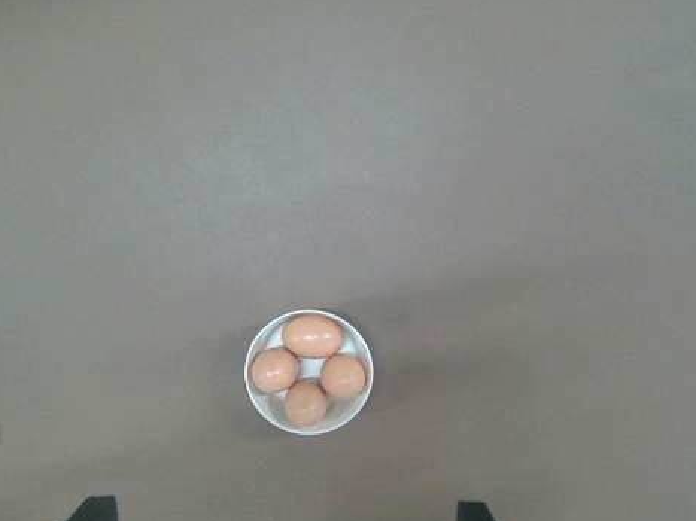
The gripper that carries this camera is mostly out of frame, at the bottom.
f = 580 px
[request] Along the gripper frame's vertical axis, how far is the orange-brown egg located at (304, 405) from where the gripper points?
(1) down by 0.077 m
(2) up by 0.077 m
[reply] (1) down by 0.077 m
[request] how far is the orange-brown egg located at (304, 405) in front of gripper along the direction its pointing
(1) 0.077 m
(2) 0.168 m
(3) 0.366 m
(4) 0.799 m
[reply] (3) 0.366 m
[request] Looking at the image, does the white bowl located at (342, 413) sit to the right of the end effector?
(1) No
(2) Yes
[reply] (2) Yes
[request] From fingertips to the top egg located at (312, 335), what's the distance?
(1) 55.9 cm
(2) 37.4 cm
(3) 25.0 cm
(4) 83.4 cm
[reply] (2) 37.4 cm
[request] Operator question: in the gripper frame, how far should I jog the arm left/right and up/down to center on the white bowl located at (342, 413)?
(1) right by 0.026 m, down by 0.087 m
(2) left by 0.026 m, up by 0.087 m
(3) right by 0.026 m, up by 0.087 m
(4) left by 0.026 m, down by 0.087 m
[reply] (1) right by 0.026 m, down by 0.087 m
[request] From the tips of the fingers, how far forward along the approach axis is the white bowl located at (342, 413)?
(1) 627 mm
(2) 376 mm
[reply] (2) 376 mm
